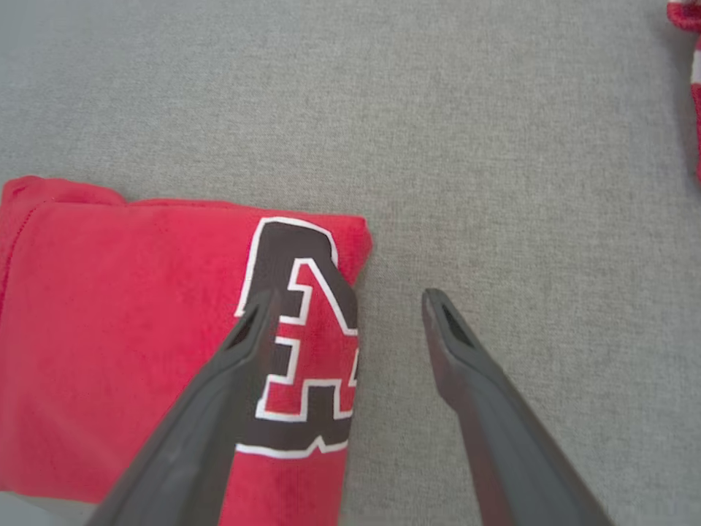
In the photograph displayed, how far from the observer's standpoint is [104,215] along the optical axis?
16.9 cm

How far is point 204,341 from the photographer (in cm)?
14.3

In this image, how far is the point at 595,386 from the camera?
5.68 inches

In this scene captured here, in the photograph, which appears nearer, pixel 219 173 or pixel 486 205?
pixel 486 205

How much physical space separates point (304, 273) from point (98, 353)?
0.094 meters

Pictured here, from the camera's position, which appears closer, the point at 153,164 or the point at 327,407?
the point at 327,407

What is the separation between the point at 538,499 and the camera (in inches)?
2.08

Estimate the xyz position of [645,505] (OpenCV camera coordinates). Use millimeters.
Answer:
(116, 96, 133)

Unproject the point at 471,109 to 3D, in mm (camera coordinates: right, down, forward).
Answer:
(63, -80, 184)

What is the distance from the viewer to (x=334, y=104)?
0.657ft

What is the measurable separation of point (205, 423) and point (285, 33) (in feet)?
0.778

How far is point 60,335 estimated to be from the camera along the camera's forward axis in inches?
6.12

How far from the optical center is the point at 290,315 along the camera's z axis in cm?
13.7

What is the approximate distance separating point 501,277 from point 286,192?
0.114 meters

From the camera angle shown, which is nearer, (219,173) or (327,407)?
(327,407)

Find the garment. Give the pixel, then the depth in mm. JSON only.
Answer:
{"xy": [115, 343], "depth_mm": 150}

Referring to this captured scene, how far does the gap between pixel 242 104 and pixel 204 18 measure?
0.092 meters

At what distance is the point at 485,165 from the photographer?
0.571 feet
